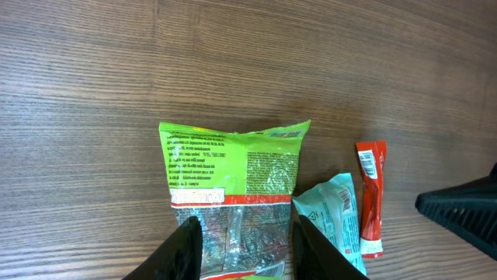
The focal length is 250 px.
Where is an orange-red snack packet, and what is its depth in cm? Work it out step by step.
Location: (371, 150)
Opposite edges: (371, 142), (375, 258)
Size in pixels = sqrt((375 - 371)^2 + (258 - 142)^2) = 116 px
Actual size: about 14.5 cm
Depth = focal length * actual size / size in pixels = 250 * 14.5 / 116 = 31.2 cm
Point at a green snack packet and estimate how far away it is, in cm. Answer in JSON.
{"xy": [231, 169], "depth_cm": 22.2}
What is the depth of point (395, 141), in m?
0.33
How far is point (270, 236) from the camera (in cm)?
24.5
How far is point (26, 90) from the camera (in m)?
0.19
